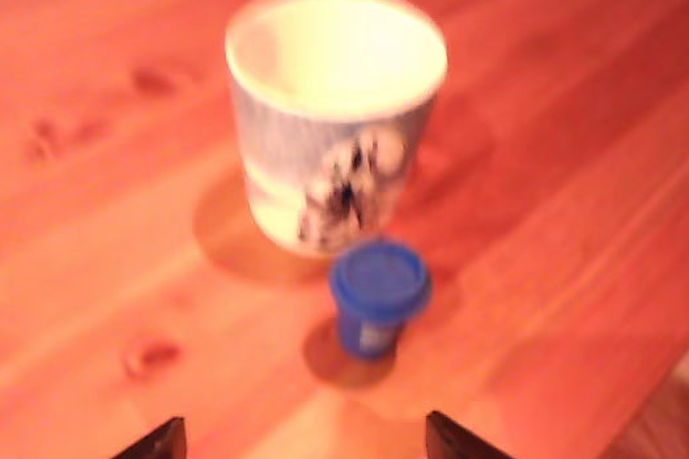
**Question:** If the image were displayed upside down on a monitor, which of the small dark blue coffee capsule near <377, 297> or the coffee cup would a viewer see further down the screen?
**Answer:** The coffee cup

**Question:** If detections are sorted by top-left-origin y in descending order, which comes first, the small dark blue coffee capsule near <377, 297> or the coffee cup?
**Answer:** The small dark blue coffee capsule

